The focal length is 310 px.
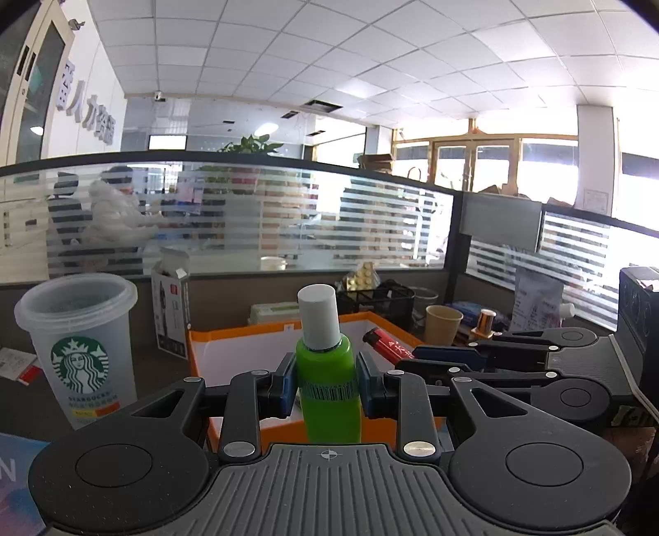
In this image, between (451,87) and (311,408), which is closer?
(311,408)

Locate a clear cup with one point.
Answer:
(80, 342)

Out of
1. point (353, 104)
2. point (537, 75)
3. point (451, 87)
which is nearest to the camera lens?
point (537, 75)

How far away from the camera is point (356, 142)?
17.839 ft

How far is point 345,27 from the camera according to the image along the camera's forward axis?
2.03 meters

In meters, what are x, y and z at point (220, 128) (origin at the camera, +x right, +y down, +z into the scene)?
(-1.923, -2.723, 4.604)

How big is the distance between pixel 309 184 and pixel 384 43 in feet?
9.10

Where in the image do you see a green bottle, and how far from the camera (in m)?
[328,384], 0.119 m

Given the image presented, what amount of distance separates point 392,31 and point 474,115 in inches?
96.19

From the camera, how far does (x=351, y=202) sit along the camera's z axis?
619 mm

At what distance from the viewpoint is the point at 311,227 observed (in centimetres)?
59.5

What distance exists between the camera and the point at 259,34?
2.18 metres

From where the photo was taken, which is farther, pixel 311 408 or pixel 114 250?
pixel 114 250

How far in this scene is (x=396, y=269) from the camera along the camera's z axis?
72.2cm

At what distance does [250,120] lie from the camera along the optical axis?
4.71 m

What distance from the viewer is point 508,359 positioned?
0.621 feet

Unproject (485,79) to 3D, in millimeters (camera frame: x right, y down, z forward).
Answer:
(1728, -2289, 2546)

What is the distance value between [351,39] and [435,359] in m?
3.15

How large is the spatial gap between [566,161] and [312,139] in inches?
170.44
